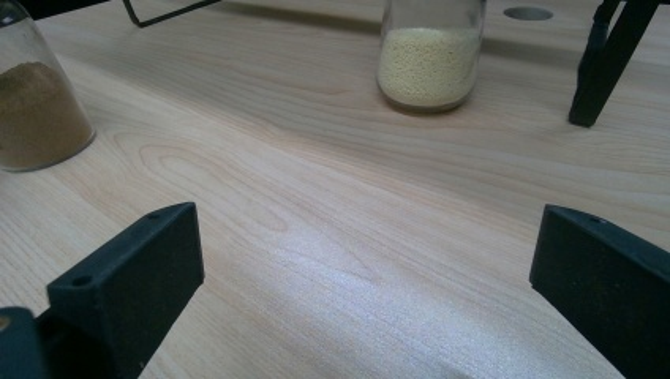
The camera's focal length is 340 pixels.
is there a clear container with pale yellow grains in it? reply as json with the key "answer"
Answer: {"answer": "yes"}
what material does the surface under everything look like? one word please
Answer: wood
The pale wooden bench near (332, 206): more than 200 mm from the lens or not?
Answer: No
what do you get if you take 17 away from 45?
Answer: 28
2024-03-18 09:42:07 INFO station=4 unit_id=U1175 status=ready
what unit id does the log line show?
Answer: U1175
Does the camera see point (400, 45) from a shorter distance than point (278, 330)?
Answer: No
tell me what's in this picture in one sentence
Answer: two dark gripper jaws reach over a light wood-grain surface, with a clear container of brown powder on the left, another of pale yellow grains near the top, and a black leg-like piece at the upper right.
